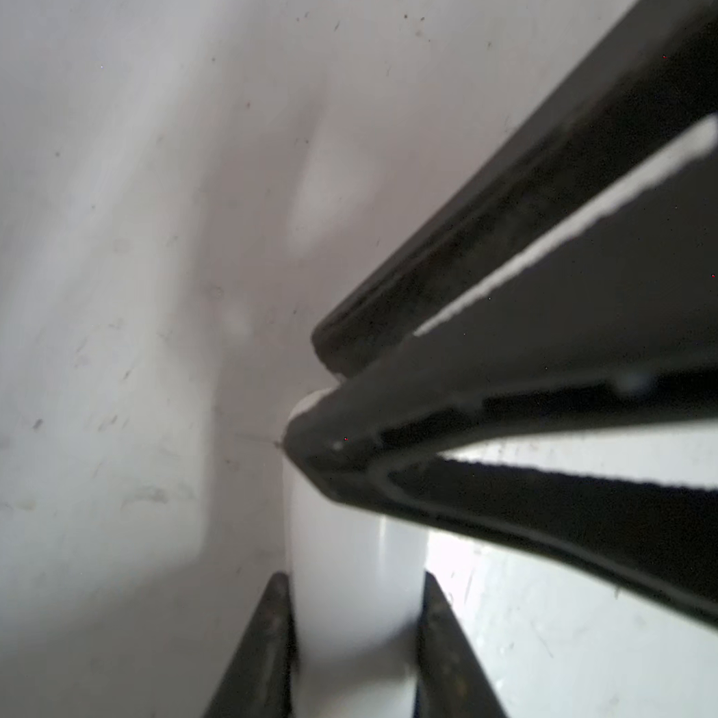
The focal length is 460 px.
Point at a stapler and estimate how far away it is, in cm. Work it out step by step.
Pixel: (350, 662)
Opposite edges: (291, 606), (421, 606)
Apparent span = 421 − 291 = 130 px
Physical span ≈ 2.3 cm
Depth = focal length × physical span / apparent span = 460 × 2.3 / 130 = 8.1 cm
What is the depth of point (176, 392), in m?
0.103
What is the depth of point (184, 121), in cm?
11.2
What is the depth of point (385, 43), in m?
0.130
